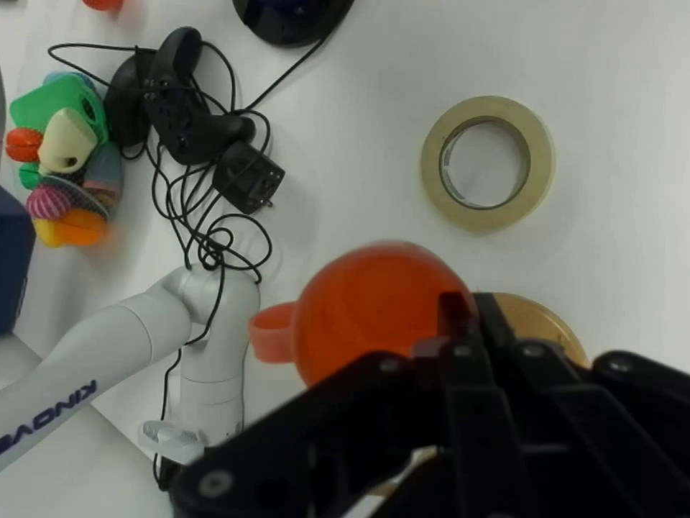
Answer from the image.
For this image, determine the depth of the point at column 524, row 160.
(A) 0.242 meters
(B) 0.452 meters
B
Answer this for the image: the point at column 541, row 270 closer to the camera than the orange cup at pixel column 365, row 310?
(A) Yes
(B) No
B
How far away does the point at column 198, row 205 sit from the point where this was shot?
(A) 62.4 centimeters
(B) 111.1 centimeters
A
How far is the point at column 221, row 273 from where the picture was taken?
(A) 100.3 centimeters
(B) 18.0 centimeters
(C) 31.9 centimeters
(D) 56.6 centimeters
D
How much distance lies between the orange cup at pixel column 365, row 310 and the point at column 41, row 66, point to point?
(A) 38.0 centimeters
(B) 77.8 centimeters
B
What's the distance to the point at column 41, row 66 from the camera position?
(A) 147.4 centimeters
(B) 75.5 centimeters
B
